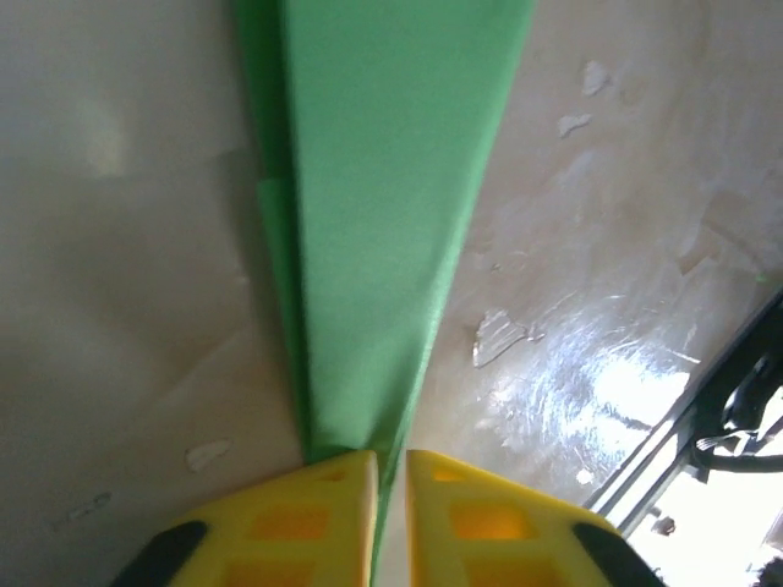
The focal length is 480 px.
what correction lines the end effector up with the green sheet @ (393, 86)? horizontal and vertical -> 0.0in right; 2.7in up
